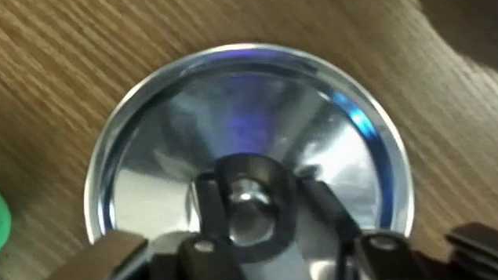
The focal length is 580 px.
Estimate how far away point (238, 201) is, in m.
0.159
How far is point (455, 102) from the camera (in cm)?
16.7
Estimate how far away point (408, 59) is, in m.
0.166
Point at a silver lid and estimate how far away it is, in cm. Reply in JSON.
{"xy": [245, 98], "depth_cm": 16.4}
